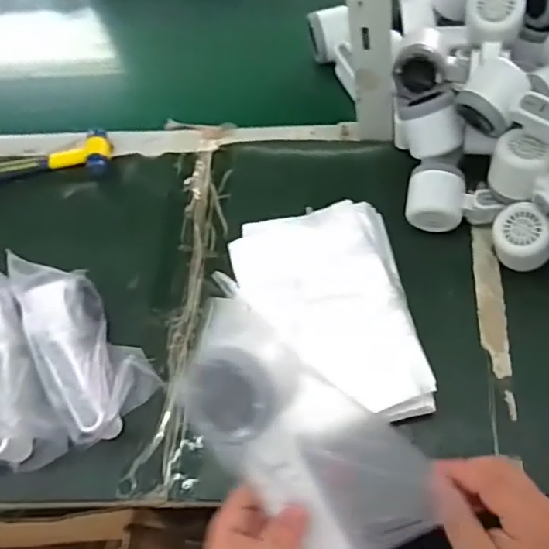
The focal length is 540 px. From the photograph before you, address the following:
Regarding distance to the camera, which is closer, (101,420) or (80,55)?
(101,420)

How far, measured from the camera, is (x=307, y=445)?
0.322m

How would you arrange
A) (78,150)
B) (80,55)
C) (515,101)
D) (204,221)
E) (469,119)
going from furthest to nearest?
(80,55)
(78,150)
(204,221)
(469,119)
(515,101)

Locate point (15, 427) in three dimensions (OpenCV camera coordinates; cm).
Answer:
(-20.6, 13.3, 48.7)

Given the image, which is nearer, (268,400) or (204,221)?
(268,400)

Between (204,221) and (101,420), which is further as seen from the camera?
(204,221)

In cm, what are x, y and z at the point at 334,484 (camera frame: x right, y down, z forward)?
(4.1, 13.4, 32.3)

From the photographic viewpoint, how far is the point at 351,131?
0.654 m

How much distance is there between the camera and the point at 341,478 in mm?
325

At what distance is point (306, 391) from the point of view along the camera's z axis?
1.062 ft

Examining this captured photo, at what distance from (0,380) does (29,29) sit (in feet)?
5.203

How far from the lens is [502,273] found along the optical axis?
0.527 metres

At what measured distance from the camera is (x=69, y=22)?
1821 mm

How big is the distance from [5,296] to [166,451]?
0.698 ft

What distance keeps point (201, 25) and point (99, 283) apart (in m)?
1.036

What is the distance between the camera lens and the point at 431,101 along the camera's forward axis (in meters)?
0.546

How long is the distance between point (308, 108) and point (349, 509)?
1.183 meters

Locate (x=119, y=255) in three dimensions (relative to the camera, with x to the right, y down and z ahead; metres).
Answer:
(-0.160, -0.014, 0.651)

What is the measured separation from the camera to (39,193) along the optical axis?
0.708 meters

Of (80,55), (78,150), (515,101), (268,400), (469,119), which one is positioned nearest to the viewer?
(268,400)

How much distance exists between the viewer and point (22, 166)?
0.720 metres

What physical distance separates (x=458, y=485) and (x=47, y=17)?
187.5cm

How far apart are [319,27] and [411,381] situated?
1.575ft
